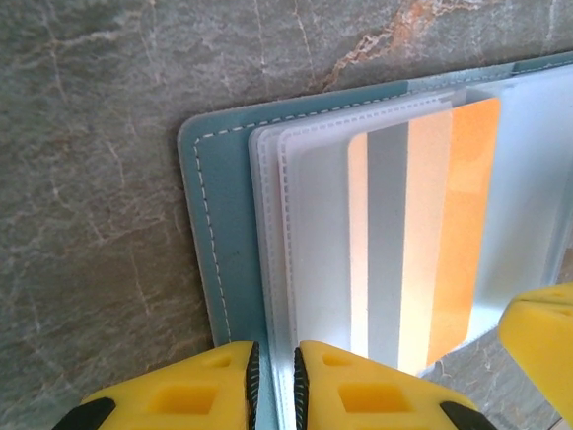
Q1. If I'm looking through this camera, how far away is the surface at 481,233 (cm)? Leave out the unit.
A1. 13.3

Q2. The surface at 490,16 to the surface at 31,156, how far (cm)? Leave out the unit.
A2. 11.9

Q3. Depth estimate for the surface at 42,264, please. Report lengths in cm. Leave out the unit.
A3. 6.8

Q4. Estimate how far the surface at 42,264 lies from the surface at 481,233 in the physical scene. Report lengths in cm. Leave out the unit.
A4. 12.8

